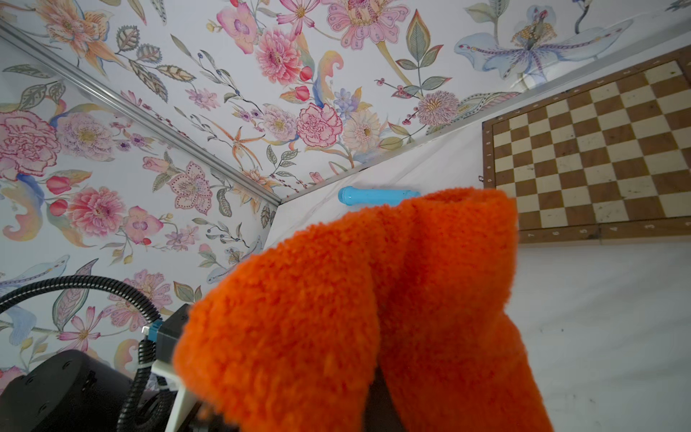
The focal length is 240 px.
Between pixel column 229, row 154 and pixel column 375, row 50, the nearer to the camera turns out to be pixel column 375, row 50.
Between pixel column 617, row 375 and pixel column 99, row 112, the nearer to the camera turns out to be pixel column 617, row 375.
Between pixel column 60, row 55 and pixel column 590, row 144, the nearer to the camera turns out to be pixel column 590, row 144.
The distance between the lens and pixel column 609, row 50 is 39.6 cm.
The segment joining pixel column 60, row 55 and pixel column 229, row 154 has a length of 48.1 cm.
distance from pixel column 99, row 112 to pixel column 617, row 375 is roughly 117.9 cm
